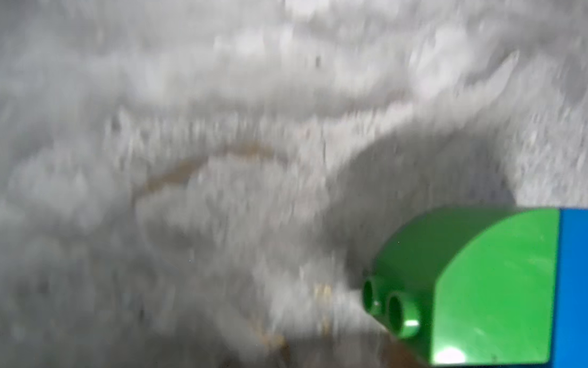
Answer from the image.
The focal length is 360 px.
Operator: please estimate depth for the spot at pixel (400, 232)
In meters, please.
Robot: approx. 0.09 metres
Operator: What's the distance to the spot at pixel (252, 131) from the camera position in meters?
Robot: approx. 0.09 metres
Operator: What's the length of the vector from the spot at pixel (156, 1) to the spot at pixel (312, 220) in meters?
Robot: approx. 0.06 metres
Operator: At what distance from the camera does the spot at pixel (312, 220) appear in meters?
Robot: approx. 0.09 metres
Operator: How far away from the viewer does the spot at pixel (156, 1) sit in meters?
Robot: approx. 0.09 metres
